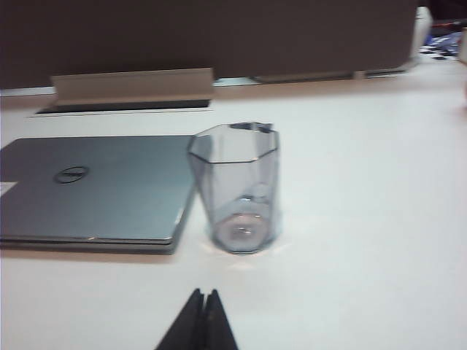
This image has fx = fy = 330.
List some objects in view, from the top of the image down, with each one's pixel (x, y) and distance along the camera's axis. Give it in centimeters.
clear drinking glass: [235, 167], 25.6 cm
gray Dell laptop: [119, 194], 37.8 cm

